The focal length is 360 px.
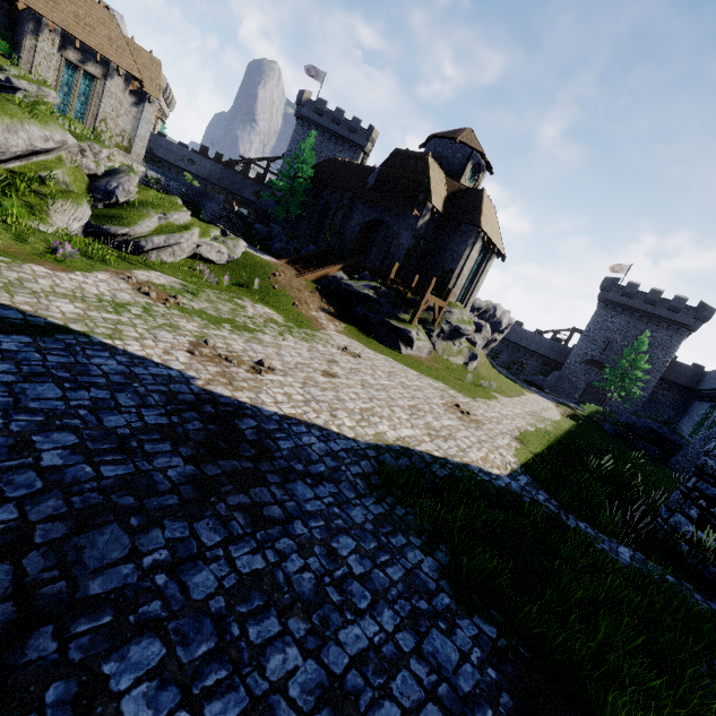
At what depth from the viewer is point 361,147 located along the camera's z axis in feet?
167

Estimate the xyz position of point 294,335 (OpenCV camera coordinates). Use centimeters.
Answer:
(-258, -93, 1471)

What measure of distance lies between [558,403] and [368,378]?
32324mm

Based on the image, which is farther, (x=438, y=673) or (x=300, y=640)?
(x=438, y=673)

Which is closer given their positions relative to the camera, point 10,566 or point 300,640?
point 10,566

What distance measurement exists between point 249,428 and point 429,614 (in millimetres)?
4006

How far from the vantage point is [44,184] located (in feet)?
44.6

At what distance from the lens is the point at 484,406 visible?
17621 mm

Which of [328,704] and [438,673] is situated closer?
[328,704]

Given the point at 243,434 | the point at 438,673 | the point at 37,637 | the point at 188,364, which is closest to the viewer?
the point at 37,637

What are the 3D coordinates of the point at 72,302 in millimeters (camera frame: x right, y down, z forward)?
(-6520, -1275, 8260)

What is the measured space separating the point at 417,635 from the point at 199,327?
9.12 meters

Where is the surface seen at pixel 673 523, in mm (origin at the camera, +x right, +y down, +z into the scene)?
(9639, 5036, 11080)

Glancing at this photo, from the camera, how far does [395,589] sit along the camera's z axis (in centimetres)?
486

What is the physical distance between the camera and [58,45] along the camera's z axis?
2409cm

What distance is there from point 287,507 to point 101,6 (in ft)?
125

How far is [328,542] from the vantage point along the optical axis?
16.6 ft

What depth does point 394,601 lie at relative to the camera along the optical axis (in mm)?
4671

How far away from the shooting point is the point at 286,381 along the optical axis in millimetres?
9316

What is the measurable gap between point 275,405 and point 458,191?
26.9 m

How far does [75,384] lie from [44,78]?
3152 centimetres

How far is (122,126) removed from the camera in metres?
30.6

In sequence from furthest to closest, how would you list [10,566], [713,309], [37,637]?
[713,309] → [10,566] → [37,637]
